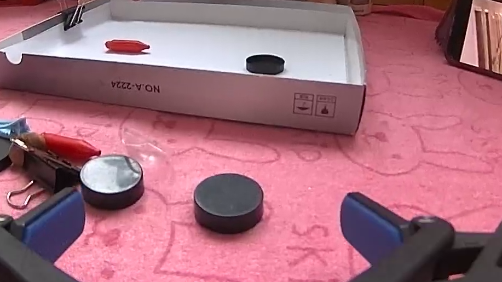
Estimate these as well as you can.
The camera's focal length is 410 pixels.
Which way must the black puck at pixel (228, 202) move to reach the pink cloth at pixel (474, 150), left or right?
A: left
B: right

B

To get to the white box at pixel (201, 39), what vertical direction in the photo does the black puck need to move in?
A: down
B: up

B

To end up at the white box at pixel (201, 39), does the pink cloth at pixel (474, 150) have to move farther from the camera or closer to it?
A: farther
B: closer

A

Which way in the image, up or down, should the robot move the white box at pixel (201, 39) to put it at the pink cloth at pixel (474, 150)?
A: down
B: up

A

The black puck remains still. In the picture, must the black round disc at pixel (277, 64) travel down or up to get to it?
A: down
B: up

A

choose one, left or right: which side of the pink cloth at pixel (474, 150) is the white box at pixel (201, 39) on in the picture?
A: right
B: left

B

